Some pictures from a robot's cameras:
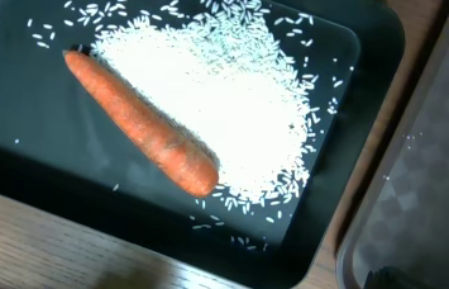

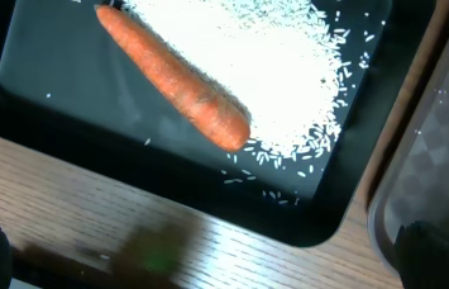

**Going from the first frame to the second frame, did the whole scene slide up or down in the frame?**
up

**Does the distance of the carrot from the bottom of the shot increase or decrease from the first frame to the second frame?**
increase

